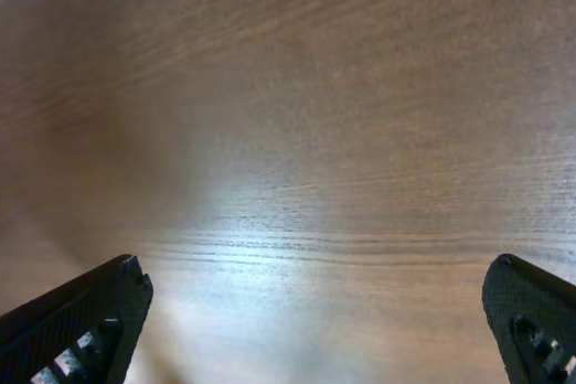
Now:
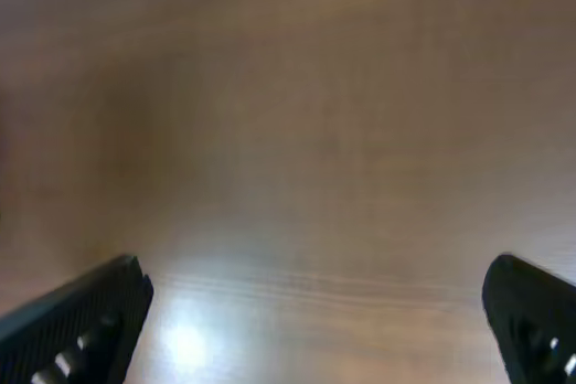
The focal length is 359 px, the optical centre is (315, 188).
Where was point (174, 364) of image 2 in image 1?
[194, 332]
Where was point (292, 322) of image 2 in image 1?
[300, 287]
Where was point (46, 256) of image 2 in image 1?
[43, 239]
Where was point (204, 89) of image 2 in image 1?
[112, 8]
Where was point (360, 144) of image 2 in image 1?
[334, 42]
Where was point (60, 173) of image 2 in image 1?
[15, 151]
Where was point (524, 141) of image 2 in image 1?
out of view
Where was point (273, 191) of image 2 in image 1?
[236, 134]
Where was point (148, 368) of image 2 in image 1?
[171, 336]
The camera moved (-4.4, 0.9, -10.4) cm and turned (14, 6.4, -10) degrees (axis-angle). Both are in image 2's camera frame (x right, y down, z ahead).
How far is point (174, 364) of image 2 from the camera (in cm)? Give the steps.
Same point in image 1: (194, 332)
Lens distortion: small
Without the rotation = (194, 332) rotated by (-14, -6.4, 10) degrees = (89, 425)
Shift in x = 89 - 174 = -85 px
Pixels from centre = 89 - 315 = -226 px
Depth = (focal length * move right - pixels from centre * move ahead) / shift = (359 * (-4.4) - (-226) * (-10.4)) / (-85) = (-1579.6 - 2350.4) / (-85) = -3930 / (-85) = 46.2 cm
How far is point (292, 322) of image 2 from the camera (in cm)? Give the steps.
Same point in image 1: (300, 287)
Lens distortion: small
Without the rotation = (300, 287) rotated by (-14, -6.4, 10) degrees = (228, 384)
Shift in x = 228 - 292 = -64 px
Pixels from centre = 228 - 315 = -87 px
Depth = (focal length * move right - pixels from centre * move ahead) / shift = (359 * (-4.4) - (-87) * (-10.4)) / (-64) = (-1579.6 - 904.8) / (-64) = -2484.4 / (-64) = 38.8 cm
